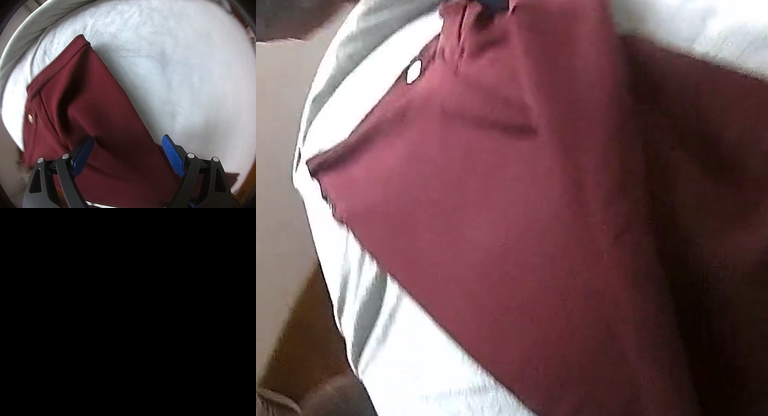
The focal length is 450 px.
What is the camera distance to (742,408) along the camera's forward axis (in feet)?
0.387

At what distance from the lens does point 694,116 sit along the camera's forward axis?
201mm

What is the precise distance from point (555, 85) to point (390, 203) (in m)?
0.153

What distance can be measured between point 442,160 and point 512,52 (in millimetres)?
95

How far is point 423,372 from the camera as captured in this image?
245mm

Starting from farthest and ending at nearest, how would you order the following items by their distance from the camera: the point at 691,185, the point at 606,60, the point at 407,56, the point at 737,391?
the point at 407,56, the point at 606,60, the point at 691,185, the point at 737,391

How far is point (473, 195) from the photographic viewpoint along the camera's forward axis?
10.86 inches

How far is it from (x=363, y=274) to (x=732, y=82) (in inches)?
11.40

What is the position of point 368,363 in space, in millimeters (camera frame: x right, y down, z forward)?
(-107, 102, 298)

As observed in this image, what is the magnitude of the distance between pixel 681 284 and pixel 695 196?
1.60 inches

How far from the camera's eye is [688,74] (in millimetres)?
221

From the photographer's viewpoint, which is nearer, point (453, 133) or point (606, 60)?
point (606, 60)

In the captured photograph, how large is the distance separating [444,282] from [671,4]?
0.257 metres

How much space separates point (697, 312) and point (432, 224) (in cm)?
18.6

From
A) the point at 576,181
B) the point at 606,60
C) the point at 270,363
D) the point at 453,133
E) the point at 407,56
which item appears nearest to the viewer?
the point at 576,181

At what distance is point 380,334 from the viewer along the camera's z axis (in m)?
0.299

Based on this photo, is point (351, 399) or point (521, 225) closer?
point (521, 225)

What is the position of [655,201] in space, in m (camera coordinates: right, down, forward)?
(0.061, -0.004, 0.186)

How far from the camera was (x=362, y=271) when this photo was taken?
35.0cm

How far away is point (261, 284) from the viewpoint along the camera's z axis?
1.286 m

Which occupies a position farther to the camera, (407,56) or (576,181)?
(407,56)

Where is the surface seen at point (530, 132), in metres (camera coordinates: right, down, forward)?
(0.010, -0.045, 0.270)

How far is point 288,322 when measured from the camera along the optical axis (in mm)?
1318
